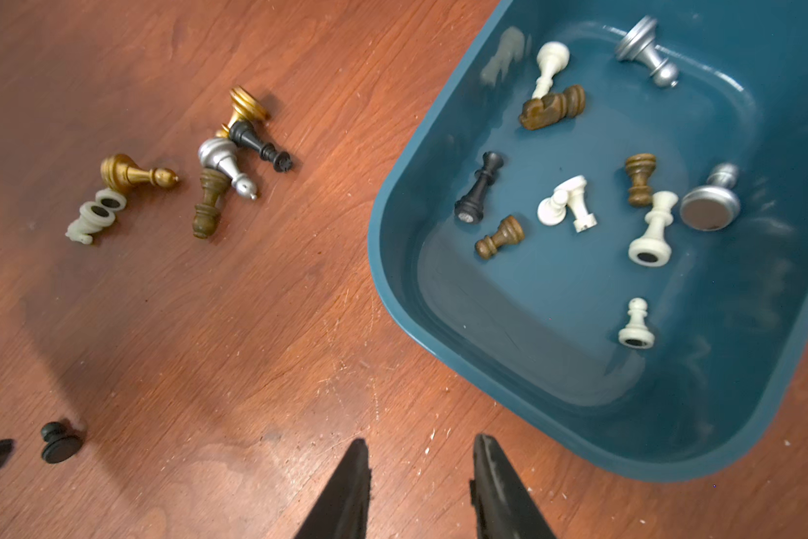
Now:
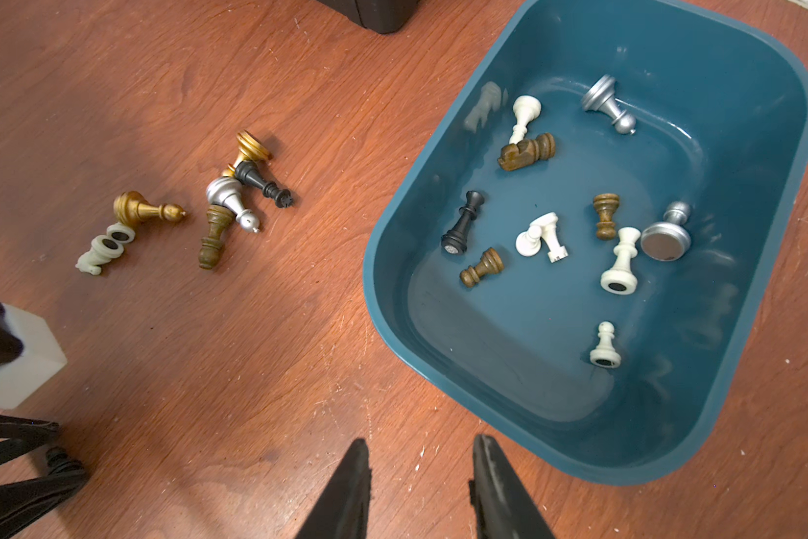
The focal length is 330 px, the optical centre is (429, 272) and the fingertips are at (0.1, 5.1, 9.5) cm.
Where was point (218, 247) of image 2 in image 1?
[214, 215]
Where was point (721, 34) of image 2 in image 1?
out of view
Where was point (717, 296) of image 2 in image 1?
[769, 272]
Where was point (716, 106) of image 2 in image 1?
[774, 52]
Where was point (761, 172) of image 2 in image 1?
out of view
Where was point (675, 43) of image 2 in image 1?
out of view
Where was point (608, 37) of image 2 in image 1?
out of view
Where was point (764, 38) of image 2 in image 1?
out of view
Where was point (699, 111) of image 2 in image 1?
[752, 59]
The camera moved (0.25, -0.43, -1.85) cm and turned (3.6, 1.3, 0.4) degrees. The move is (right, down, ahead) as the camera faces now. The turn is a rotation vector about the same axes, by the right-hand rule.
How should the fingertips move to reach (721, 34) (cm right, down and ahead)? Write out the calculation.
In image 1: out of view, so can't triangulate
Estimated depth ≈ 18.8 cm
Right of the camera ≈ 16.8 cm
Down from the camera ≈ -12.7 cm
Offset = (right, down, depth) − fingertips = (16.8, -12.7, 18.8) − (0.1, 5.1, 9.5) = (16.7, -17.8, 9.3) cm
Between the fingers? no
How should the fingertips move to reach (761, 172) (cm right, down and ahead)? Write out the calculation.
In image 1: out of view, so can't triangulate
Estimated depth ≈ 17.1 cm
Right of the camera ≈ 17.3 cm
Down from the camera ≈ -4.9 cm
Offset = (right, down, depth) − fingertips = (17.3, -4.9, 17.1) − (0.1, 5.1, 9.5) = (17.2, -10.0, 7.6) cm
Between the fingers? no
